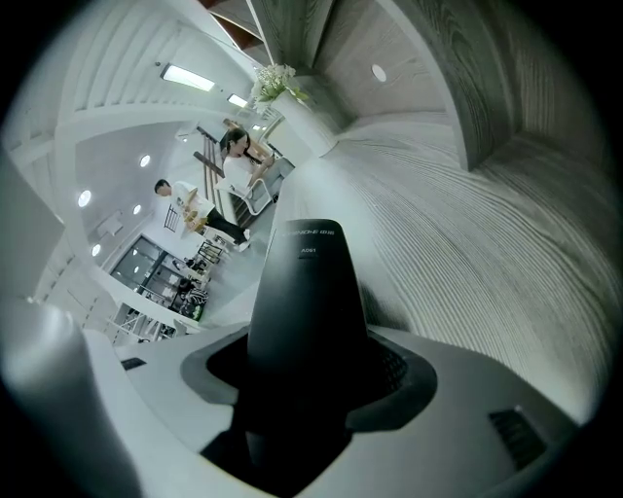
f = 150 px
How much extra depth does the spot at x=348, y=206 have over the spot at x=285, y=331?
128 mm
Is the spot at x=396, y=245 more in the foreground than the spot at x=254, y=129? Answer yes or no.
Yes
Depth to the telephone seen at x=306, y=291, please.
86 mm
Range to the spot at x=313, y=246?
103 mm
Give me the depth of the spot at x=230, y=146.
1059 mm
